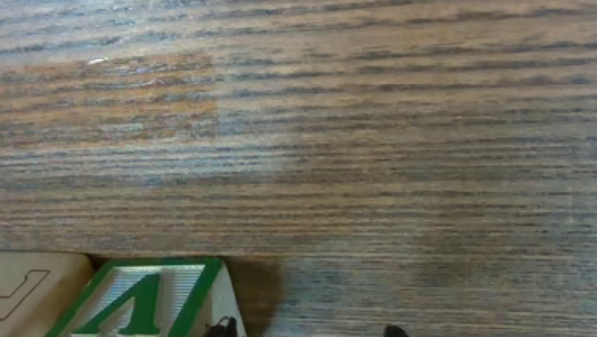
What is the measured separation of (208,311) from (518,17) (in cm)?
7.9

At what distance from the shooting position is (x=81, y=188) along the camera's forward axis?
0.109 metres

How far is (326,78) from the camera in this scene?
8.9 centimetres

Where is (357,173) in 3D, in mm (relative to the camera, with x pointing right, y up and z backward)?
(11, -1, -96)

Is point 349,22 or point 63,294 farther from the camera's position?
point 63,294

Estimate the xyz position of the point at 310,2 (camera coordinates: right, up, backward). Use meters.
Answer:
(0.002, 0.027, -0.083)

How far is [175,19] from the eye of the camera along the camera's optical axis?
89 mm

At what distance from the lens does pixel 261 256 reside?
109mm

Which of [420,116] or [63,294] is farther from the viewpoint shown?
[63,294]

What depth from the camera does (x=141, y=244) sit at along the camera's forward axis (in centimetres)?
11.3

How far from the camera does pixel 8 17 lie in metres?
0.094

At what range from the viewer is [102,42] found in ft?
0.306

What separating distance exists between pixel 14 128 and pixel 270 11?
6.1 cm

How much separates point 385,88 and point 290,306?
5.5cm

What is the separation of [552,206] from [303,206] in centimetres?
4.7

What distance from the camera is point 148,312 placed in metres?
0.101

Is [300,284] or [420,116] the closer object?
[420,116]

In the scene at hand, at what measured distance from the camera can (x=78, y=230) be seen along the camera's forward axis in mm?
115

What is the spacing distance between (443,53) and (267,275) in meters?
0.059

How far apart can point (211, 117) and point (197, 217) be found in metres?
0.023

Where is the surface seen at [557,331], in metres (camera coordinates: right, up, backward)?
(0.054, -0.034, -0.104)
